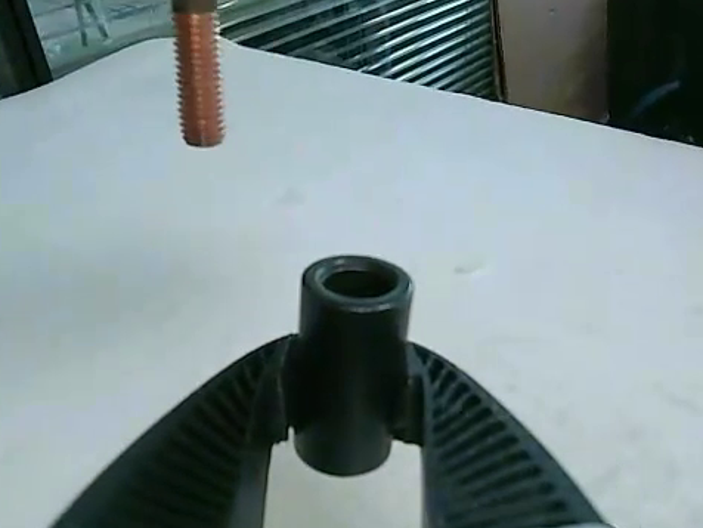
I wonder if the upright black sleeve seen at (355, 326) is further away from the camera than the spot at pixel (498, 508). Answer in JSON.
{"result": true}
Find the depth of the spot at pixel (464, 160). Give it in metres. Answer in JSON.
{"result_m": 0.436}
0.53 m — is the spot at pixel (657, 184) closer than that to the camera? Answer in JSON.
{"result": true}
